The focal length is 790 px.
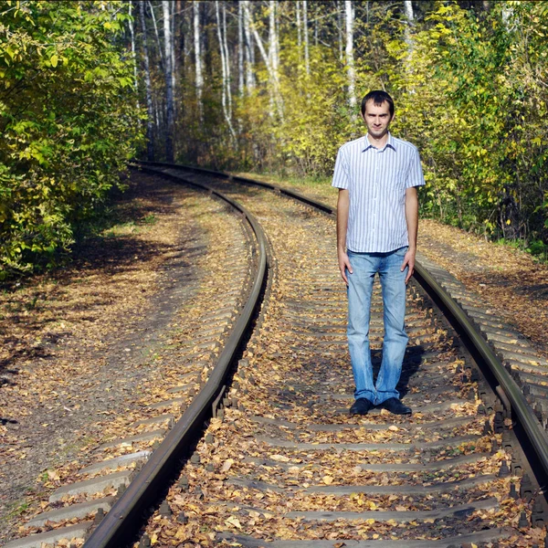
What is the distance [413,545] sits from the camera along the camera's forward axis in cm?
382

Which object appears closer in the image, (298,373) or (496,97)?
(298,373)

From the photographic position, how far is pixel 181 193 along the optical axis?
78.2ft

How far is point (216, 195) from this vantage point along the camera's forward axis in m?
21.4

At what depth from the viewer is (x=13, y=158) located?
32.8 feet

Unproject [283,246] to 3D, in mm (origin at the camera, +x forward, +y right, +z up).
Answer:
(12945, 158, 459)

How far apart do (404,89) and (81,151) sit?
9.00 m

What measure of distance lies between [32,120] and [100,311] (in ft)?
9.28

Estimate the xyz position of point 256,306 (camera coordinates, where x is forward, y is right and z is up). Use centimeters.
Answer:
(855, -19, -35)

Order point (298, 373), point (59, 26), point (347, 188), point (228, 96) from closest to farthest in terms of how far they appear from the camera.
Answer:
point (347, 188) → point (298, 373) → point (59, 26) → point (228, 96)

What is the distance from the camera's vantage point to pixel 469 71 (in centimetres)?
1283

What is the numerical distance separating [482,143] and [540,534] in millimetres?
10298

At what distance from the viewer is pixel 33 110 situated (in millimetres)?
10531

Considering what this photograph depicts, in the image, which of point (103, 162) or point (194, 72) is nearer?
point (103, 162)

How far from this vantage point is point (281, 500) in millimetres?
4391

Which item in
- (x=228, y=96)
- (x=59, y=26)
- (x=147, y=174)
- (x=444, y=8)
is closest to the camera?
(x=59, y=26)

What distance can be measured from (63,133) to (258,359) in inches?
231

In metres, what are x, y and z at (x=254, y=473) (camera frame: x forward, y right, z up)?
(4.73, -0.12, -1.20)

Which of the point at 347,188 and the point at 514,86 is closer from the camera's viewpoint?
the point at 347,188

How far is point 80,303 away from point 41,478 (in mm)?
5154

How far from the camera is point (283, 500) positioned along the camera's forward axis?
4.39 meters

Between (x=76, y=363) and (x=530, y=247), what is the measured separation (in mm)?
8306

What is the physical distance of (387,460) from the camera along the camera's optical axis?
16.0 ft
